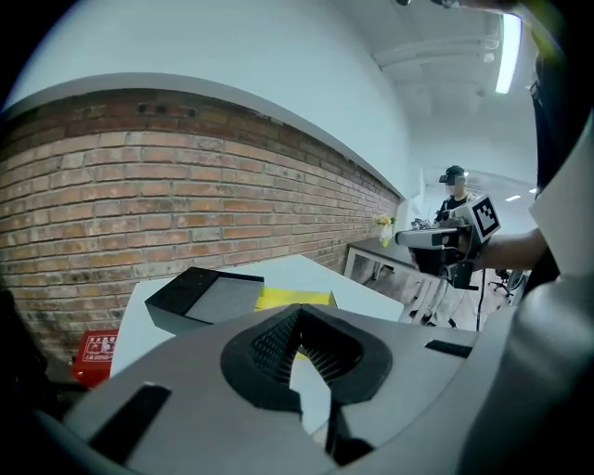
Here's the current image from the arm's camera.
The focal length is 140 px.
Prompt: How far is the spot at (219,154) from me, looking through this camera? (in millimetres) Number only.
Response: 446

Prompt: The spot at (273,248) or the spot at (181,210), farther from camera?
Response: spot at (273,248)

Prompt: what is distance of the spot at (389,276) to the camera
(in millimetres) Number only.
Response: 2176

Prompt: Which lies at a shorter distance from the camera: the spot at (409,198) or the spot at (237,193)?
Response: spot at (237,193)

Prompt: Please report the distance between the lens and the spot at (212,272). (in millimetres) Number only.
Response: 386

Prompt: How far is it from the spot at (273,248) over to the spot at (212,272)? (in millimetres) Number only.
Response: 360

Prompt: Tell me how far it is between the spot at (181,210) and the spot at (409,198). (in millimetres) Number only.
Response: 3057

